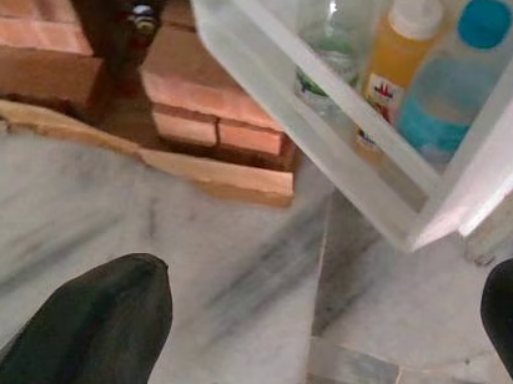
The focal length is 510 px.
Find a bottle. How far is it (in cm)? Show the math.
Pixel: (410, 29)
Edge pixels: (376, 32), (422, 58)
Span in the image = sqrt((422 - 376)^2 + (58 - 32)^2) = 53 px
Physical span: about 4.0 cm
Depth = focal length * physical span / span in the image = 510 * 4.0 / 53 = 38.5 cm
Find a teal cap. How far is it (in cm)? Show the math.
Pixel: (487, 16)
Edge pixels: (462, 11), (506, 33)
Span in the image = sqrt((506 - 462)^2 + (33 - 11)^2) = 49 px
Physical span: about 3.1 cm
Depth = focal length * physical span / span in the image = 510 * 3.1 / 49 = 32.3 cm
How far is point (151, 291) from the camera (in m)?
0.092
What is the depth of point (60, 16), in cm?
74.8
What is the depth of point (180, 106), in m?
0.695
